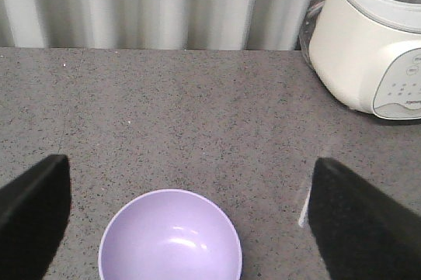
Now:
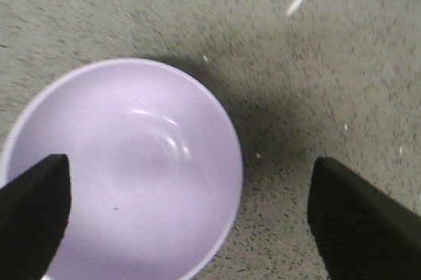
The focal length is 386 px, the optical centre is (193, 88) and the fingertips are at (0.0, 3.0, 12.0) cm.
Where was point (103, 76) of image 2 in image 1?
[150, 203]
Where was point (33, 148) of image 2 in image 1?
[110, 259]
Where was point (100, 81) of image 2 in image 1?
[148, 206]
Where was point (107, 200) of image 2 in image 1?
out of view
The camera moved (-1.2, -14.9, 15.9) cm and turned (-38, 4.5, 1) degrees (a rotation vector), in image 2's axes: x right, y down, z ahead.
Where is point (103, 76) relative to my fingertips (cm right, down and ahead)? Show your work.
Same point in image 1: (150, 203)
Lens distortion: small
With the camera's turn undone = (150, 203) rotated by (38, -4.5, -1) degrees = (116, -63)
Parallax in y = -63 - 76 = -139 px
Pixels from centre = -63 - 88 = -151 px
Depth = (focal length * move down - pixels from centre * move ahead) / parallax = (386 * (-14.9) - (-151) * 15.9) / (-139) = (-5751.4 - (-2400.9)) / (-139) = -3350.5 / (-139) = 24.1 cm
Right of the camera = (x - centre x) * depth / focal length = (103 - 193) * 24.1 / 386 = -5.6 cm
Down from the camera = (y - centre y) * depth / focal length = (76 - 88) * 24.1 / 386 = -0.7 cm
From the fingertips = (right, down, depth) - fingertips = (-5.6, -0.7, 24.1) - (0.0, 3.0, 12.0) = (-5.6, -3.7, 12.1) cm
If I closed now, would that point be between the fingertips? no
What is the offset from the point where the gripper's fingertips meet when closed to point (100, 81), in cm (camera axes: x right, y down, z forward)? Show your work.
Same point in image 1: (148, 206)
Lens distortion: small
With the camera's turn undone = (148, 206) rotated by (38, -4.5, -1) degrees = (114, -59)
Parallax in y = -59 - 81 = -140 px
Pixels from centre = -59 - 88 = -147 px
Depth = (focal length * move down - pixels from centre * move ahead) / parallax = (386 * (-14.9) - (-147) * 15.9) / (-140) = (-5751.4 - (-2337.3)) / (-140) = -3414.1 / (-140) = 24.4 cm
Right of the camera = (x - centre x) * depth / focal length = (100 - 193) * 24.4 / 386 = -5.9 cm
Down from the camera = (y - centre y) * depth / focal length = (81 - 88) * 24.4 / 386 = -0.4 cm
From the fingertips = (right, down, depth) - fingertips = (-5.9, -0.4, 24.4) - (0.0, 3.0, 12.0) = (-5.9, -3.4, 12.4) cm
If I closed now, would that point be between the fingertips? no
